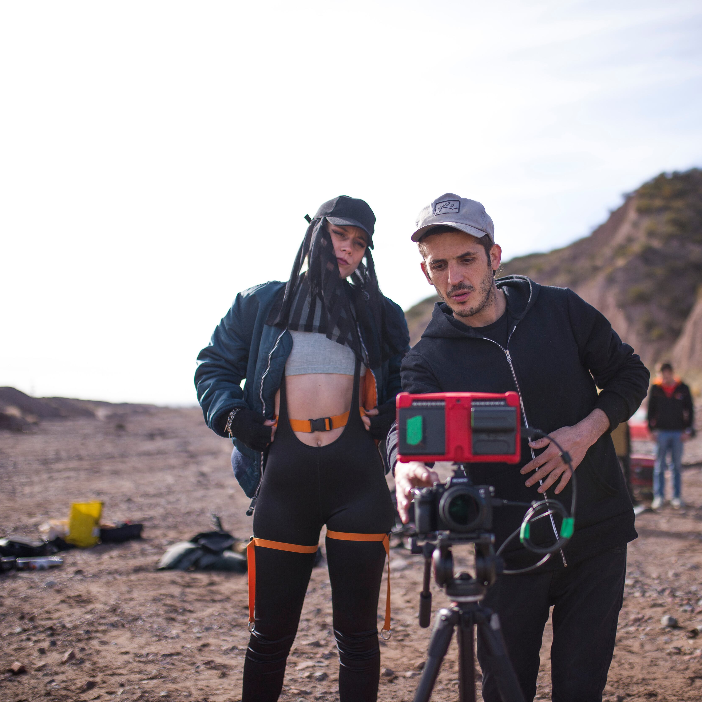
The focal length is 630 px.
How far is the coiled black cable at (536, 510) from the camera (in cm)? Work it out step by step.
Endpoints: (539, 430), (505, 575)
Real size ≈ 38.8 cm
Size in the image = √((539 - 505)² + (575 - 430)²) = 149 px
Distance = focal length × real size / size in the image = 630 × 38.8 / 149 = 164.1 cm
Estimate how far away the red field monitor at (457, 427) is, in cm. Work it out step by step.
Endpoints: (397, 427), (520, 427)
Real size ≈ 30.5 cm
Size in the image = 520 - 397 = 123 px
Distance = focal length × real size / size in the image = 630 × 30.5 / 123 = 156.2 cm
